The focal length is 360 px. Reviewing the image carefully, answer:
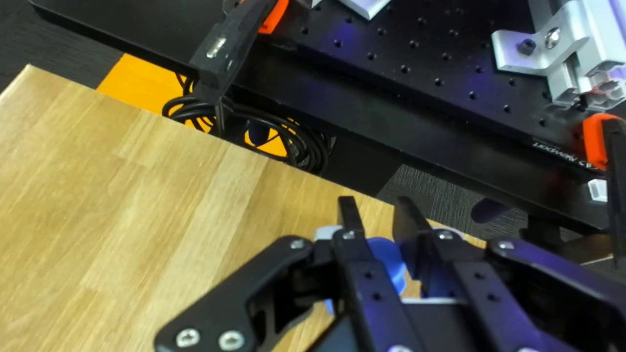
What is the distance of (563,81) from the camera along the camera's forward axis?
251mm

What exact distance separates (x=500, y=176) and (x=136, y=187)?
0.788 feet

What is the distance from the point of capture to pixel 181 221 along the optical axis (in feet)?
0.721

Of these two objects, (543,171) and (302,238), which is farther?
(543,171)

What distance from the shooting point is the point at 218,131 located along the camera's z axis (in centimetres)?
26.9

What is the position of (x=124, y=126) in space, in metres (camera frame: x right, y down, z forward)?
(-0.126, -0.034, 0.240)

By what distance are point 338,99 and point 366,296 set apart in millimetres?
187

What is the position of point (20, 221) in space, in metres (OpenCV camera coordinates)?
(-0.171, 0.026, 0.210)

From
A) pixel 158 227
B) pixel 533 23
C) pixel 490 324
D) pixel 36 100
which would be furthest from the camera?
pixel 533 23

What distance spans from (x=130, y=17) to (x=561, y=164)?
0.328 meters

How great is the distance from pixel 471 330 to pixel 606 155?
219 millimetres

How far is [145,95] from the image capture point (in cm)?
114.6

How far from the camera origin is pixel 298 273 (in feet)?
0.372

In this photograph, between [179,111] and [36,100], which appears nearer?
[36,100]

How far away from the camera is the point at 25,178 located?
22.0 centimetres

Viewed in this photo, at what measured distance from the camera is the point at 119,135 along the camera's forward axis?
0.779ft

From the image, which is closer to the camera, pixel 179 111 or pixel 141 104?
pixel 179 111

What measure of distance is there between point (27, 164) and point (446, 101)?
0.276 m

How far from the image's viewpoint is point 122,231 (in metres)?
0.214

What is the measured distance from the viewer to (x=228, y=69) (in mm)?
214

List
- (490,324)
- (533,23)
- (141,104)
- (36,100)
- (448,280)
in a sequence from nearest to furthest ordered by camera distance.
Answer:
(490,324)
(448,280)
(36,100)
(533,23)
(141,104)

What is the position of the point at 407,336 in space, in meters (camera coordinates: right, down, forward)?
(0.019, 0.033, 0.074)
